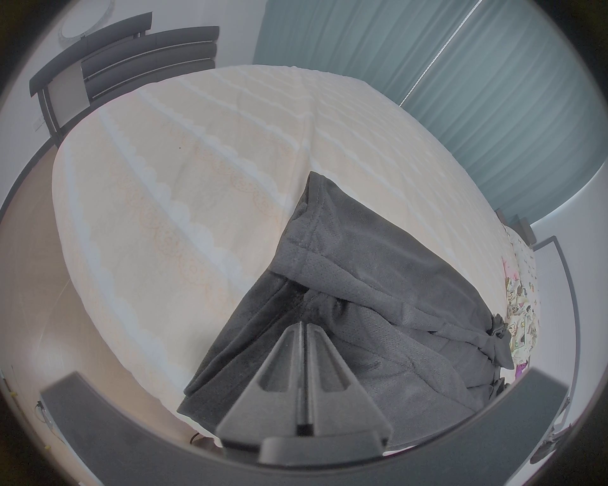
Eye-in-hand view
Which one's further back, point (174, 119) or point (438, 196)?
Point (438, 196).
Who's closer to the camera, point (433, 294) or point (367, 143)?
Point (433, 294).
Depth reading at point (271, 93), in centimetres?
About 24.8 cm.
Point (409, 135) vs point (176, 308), which is nearer the lens?
Point (176, 308).
